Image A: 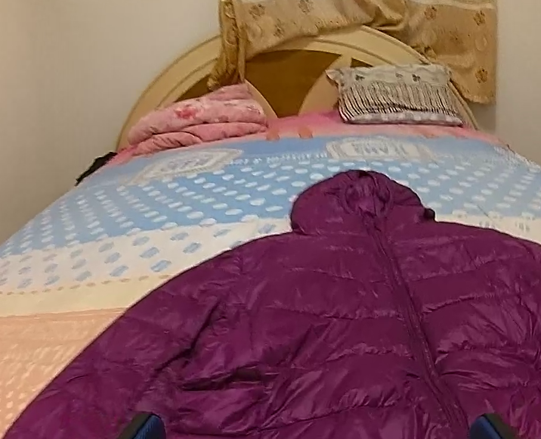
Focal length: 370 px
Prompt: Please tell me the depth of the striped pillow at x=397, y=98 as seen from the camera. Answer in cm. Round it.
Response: 149 centimetres

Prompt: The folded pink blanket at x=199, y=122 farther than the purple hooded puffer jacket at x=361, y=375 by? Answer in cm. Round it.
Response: 117 centimetres

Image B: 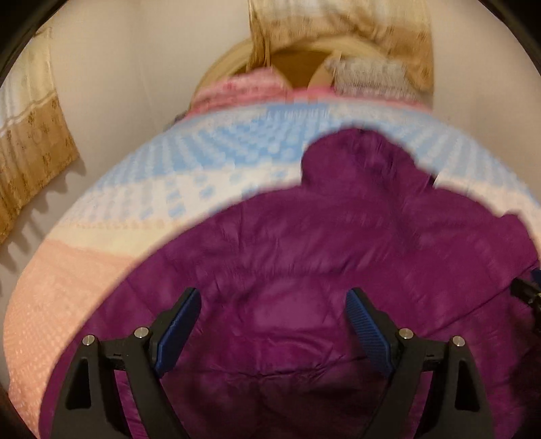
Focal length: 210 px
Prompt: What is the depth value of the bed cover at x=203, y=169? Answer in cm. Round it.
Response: 38 centimetres

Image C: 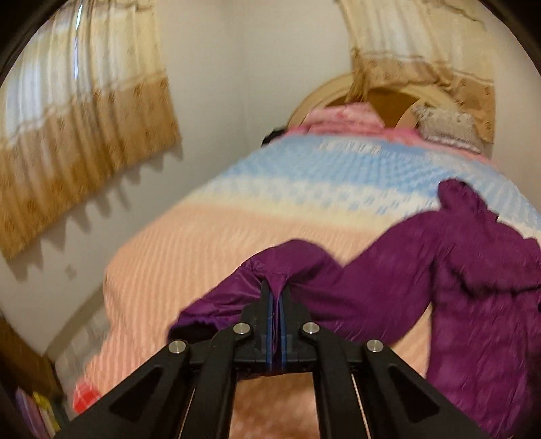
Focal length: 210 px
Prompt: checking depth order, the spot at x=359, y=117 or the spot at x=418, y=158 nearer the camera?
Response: the spot at x=418, y=158

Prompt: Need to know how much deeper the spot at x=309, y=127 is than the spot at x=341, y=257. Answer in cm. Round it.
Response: 94 centimetres

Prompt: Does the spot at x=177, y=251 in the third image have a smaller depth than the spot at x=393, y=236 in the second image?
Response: no

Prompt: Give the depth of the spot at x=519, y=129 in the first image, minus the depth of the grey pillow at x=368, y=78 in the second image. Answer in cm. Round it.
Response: 72 centimetres

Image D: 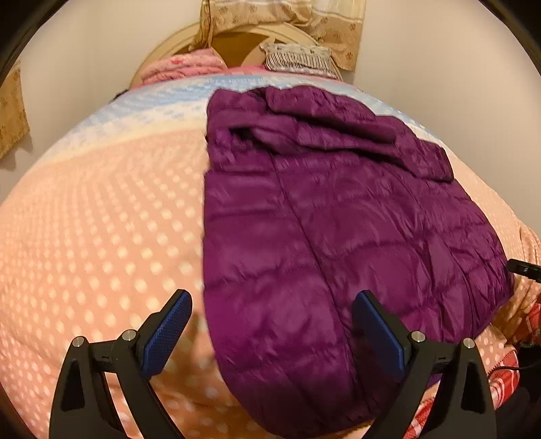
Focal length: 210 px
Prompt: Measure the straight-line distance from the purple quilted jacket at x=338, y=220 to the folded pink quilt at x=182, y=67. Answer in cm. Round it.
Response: 140 centimetres

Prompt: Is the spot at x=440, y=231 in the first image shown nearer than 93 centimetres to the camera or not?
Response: yes

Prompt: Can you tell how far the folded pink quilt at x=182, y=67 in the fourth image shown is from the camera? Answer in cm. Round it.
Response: 91 centimetres

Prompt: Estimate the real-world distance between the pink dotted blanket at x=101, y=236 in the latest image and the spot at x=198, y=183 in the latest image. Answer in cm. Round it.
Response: 12 centimetres

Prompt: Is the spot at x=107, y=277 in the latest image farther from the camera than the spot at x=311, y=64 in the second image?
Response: no

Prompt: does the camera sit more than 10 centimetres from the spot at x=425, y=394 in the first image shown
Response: yes

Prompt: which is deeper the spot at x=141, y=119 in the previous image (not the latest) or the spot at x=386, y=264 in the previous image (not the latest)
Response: the spot at x=141, y=119 in the previous image (not the latest)

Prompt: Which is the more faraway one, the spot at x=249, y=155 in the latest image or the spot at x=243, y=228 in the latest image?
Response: the spot at x=249, y=155 in the latest image

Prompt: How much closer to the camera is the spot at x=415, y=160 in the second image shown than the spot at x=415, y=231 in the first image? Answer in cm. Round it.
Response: 12 centimetres

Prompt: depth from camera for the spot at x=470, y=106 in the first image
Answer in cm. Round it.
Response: 166 centimetres

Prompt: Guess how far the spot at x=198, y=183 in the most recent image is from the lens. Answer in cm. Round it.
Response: 22 centimetres

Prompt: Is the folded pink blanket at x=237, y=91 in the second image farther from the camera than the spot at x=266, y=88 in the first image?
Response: no

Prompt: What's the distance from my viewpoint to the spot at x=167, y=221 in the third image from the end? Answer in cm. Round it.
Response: 28 centimetres

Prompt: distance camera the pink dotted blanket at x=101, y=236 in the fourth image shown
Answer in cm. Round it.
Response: 16 centimetres

